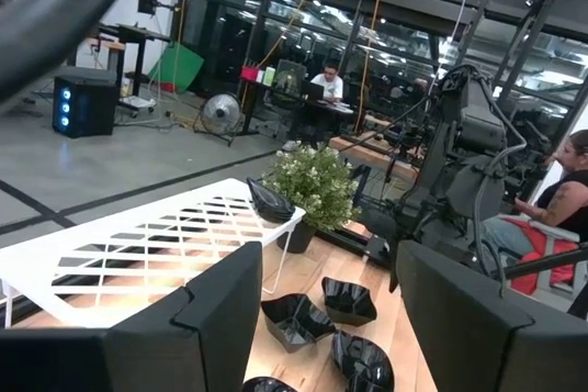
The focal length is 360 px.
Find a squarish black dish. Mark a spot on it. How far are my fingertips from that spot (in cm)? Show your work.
Where the fingertips would meet: pixel (332, 260), depth ≈ 11.0 cm
Squarish black dish: pixel (349, 304), depth ≈ 55.3 cm
Ahead = object depth − fingertip depth = 55.3 − 11.0 = 44.3 cm
Right of the fingertips ≈ 6.7 cm
Down from the fingertips ≈ 14.7 cm
Straight-line distance = √(ahead² + right² + down²) = √(44.3² + 6.7² + 14.7²) = 47.2 cm
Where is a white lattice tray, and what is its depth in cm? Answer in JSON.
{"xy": [177, 234], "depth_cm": 38.2}
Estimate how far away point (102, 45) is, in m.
3.575
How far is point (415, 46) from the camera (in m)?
3.746
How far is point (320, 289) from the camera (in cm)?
61.7
